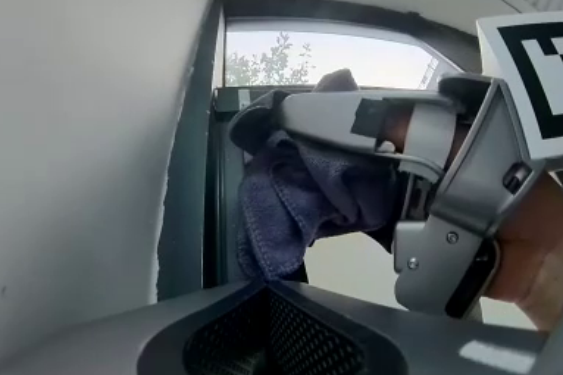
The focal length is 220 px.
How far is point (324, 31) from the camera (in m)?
0.845
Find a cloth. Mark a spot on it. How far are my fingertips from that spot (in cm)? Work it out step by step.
Where the fingertips would meet: pixel (277, 279), depth ≈ 11.0 cm
Cloth: pixel (303, 191), depth ≈ 13.3 cm
Forward = object depth - fingertip depth = 13.3 - 11.0 = 2.3 cm
Right of the fingertips ≈ 1.7 cm
Down from the fingertips ≈ -4.5 cm
Distance = √(forward² + right² + down²) = √(2.3² + 1.7² + (-4.5)²) = 5.3 cm
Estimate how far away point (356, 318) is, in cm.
6.8
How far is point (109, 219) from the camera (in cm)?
9.3
